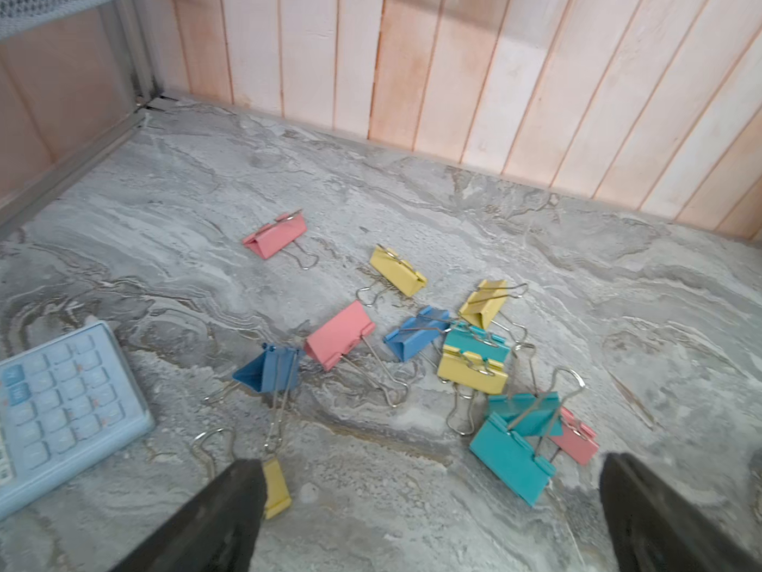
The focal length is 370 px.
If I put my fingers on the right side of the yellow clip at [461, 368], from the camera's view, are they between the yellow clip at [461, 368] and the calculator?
no
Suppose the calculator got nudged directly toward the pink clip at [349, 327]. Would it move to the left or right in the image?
right
